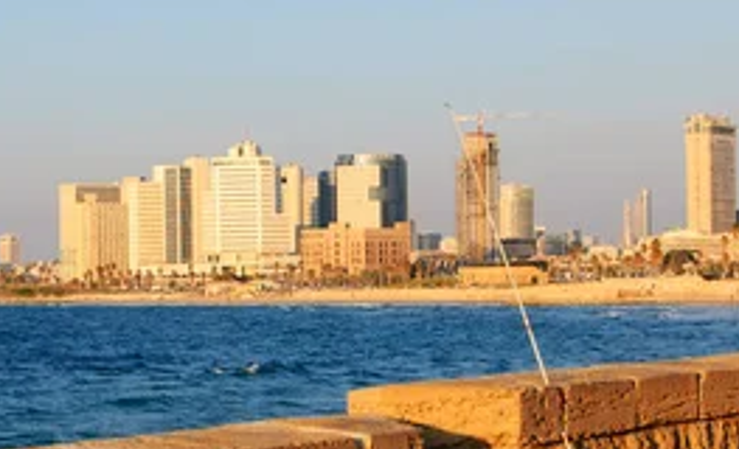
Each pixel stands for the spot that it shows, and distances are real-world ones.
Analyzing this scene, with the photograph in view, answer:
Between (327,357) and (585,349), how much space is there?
990 centimetres

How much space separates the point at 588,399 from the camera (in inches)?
239

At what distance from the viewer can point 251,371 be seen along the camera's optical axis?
52.0 meters

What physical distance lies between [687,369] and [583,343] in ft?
214

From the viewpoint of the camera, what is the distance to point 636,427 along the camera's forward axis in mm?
6383

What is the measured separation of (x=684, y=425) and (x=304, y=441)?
7.60 feet

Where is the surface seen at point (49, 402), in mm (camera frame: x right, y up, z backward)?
(-7286, -4058, -41245)

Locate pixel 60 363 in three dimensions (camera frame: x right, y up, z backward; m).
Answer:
(-10.40, -4.68, -61.08)

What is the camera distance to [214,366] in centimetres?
5711

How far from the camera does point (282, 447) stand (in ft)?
15.5

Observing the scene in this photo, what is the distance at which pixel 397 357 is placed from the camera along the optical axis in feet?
201

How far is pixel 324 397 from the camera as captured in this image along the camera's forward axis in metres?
42.2

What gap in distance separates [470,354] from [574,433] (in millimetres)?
59384

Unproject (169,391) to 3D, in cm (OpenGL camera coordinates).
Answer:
(-485, -407, -4417)

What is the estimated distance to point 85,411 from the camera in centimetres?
3824

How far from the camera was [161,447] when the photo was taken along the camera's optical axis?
15.0 feet
